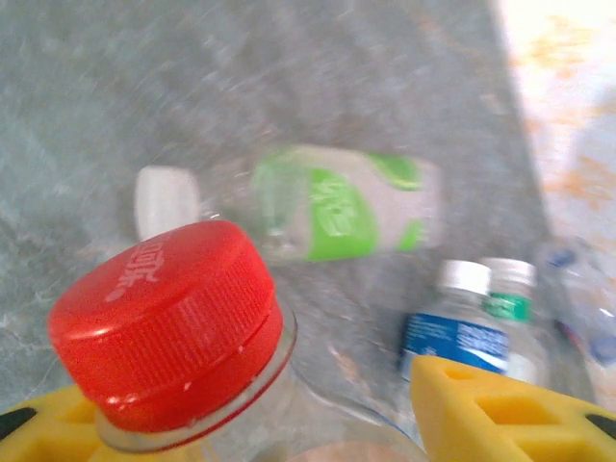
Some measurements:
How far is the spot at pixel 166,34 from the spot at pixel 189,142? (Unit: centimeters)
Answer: About 5.5 cm.
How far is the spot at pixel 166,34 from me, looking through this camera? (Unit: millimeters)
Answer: About 190 mm.
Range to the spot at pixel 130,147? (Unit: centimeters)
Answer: About 18.0 cm.
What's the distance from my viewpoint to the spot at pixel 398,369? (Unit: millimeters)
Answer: About 277 mm.
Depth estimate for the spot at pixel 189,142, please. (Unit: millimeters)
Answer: About 196 mm.
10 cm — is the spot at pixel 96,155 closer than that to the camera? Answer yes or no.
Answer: No.
